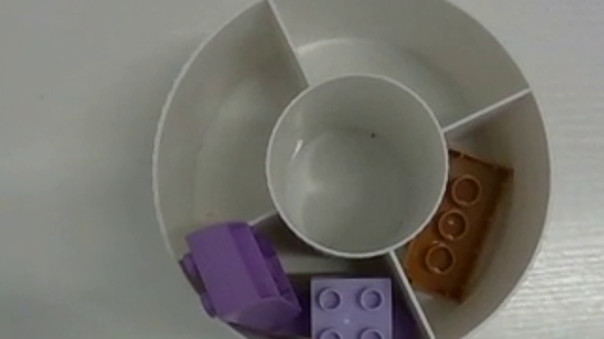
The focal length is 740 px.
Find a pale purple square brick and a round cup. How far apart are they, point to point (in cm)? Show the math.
Pale purple square brick: at (352, 319), depth ≈ 28.1 cm
Round cup: at (356, 168), depth ≈ 33.7 cm
Offset across the image ≈ 6.6 cm
Depth offset = 33.7 - 28.1 = 5.6 cm
Total distance = √(offset across the image² + depth offset²) = √(6.6² + 5.6²) = 8.7 cm
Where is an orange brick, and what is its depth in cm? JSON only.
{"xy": [456, 219], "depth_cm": 32.1}
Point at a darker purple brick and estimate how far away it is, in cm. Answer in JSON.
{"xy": [239, 272], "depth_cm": 24.8}
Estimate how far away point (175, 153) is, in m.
0.30
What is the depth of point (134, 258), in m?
0.36
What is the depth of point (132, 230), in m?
0.36
